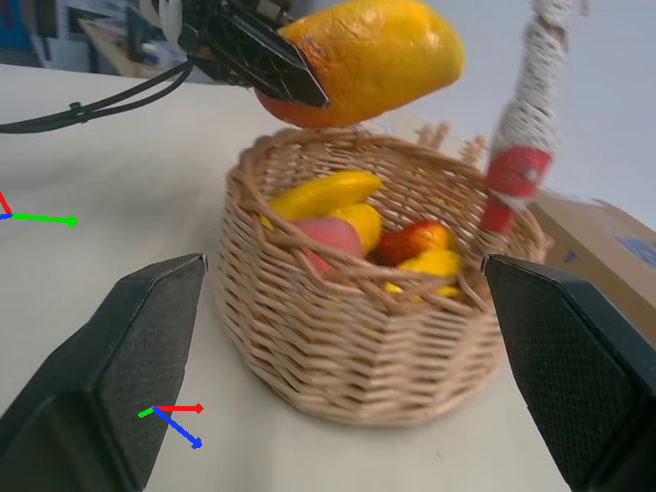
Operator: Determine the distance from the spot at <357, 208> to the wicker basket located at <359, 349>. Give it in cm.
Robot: 15.8
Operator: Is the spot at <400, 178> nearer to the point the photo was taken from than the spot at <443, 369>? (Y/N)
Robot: N
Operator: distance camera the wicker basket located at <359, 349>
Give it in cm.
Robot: 17.5
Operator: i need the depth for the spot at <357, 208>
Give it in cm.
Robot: 31.5
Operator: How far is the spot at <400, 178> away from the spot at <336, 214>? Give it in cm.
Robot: 7.5
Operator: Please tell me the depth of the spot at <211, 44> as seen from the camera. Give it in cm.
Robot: 19.7
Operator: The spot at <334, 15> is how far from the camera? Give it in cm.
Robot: 19.7
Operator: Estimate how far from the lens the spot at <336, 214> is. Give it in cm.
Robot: 30.0
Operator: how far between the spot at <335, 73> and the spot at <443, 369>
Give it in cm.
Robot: 15.2
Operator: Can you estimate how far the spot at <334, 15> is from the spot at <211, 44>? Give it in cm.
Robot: 6.2
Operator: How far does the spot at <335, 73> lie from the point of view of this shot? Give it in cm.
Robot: 20.2
